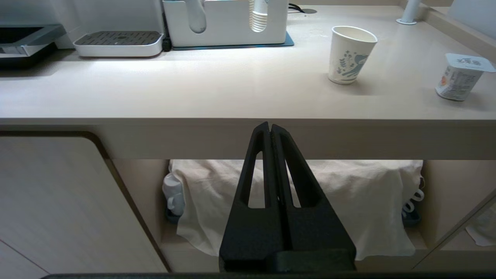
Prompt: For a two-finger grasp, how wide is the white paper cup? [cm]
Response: Approximately 6.6cm

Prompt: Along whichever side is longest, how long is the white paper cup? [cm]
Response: Approximately 10.1cm

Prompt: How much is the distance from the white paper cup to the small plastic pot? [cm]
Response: Approximately 17.7cm

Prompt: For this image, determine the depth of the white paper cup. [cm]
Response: Approximately 43.8cm

